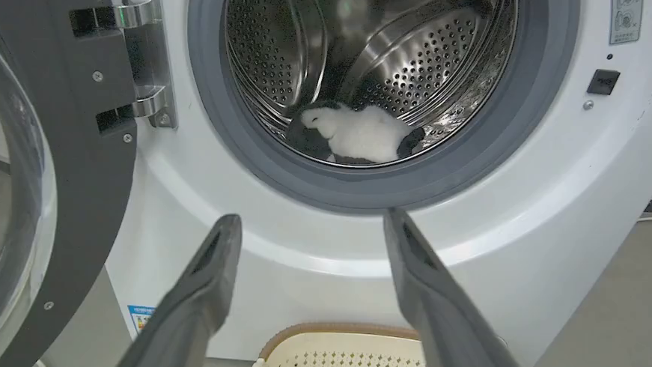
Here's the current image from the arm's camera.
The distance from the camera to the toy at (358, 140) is 53.6 cm.
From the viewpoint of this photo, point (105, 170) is 29.6 cm away.
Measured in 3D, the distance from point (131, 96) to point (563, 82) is 38.5 cm.
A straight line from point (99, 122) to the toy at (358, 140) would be 34.0 cm long.
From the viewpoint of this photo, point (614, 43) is 32.2 cm away.
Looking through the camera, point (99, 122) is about 28.5 cm away.
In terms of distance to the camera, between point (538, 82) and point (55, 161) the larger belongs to point (538, 82).
